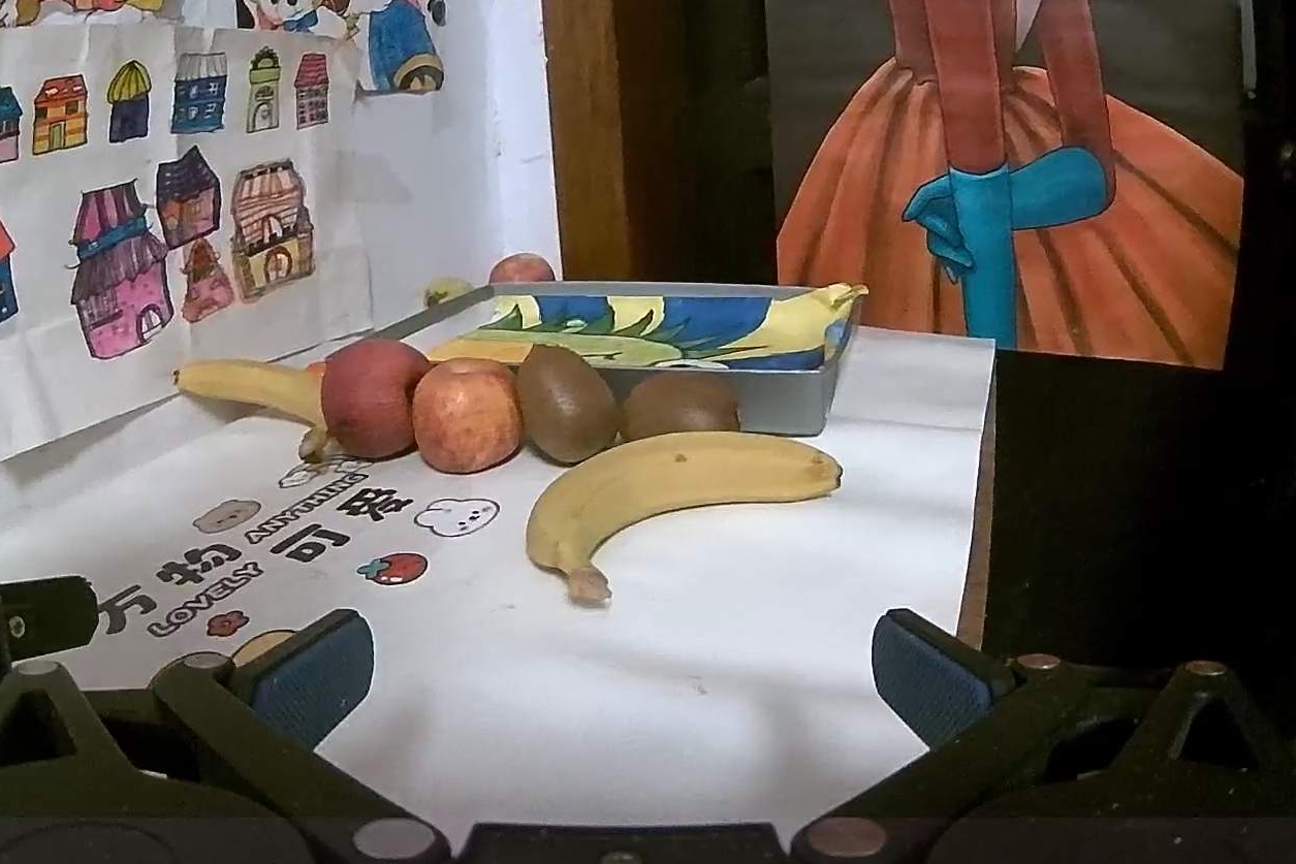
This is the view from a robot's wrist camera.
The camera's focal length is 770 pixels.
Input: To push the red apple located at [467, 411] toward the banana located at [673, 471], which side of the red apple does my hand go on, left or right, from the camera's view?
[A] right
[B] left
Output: B
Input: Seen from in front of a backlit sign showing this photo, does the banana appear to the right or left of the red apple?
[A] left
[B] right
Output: B
